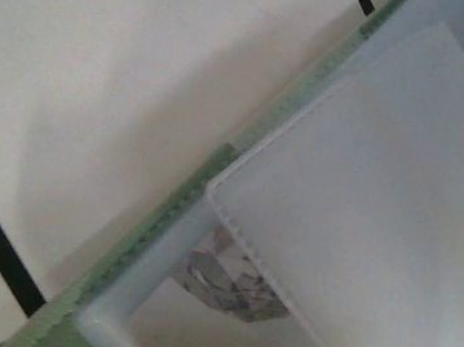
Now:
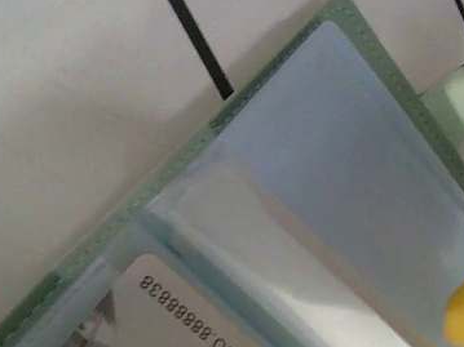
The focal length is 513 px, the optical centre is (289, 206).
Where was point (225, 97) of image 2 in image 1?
[367, 13]
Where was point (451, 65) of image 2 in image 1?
out of view
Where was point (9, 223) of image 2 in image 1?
[194, 96]
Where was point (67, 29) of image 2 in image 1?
out of view
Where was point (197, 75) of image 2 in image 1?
out of view
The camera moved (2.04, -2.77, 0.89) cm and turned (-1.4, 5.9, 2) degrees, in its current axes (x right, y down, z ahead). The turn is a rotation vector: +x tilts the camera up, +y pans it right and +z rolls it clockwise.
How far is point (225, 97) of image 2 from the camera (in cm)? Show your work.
Same point in image 1: (367, 13)
Lens distortion: small
Without the rotation = (367, 13) rotated by (1.4, -5.9, -2) degrees = (307, -1)
Disparity in y = -1 - 97 = -98 px
Pixels from centre = -1 - 206 = -207 px
Depth = (focal length × move down - pixels from centre × move ahead) / disparity = (513 × (-2.77) - (-207) × 0.89) / (-98) = (-1421.01 - (-184.23)) / (-98) = -1236.78 / (-98) = 12.6 cm
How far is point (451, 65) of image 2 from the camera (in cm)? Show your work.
Same point in image 1: out of view, so can't triangulate
Estimated depth ≈ 16.9 cm
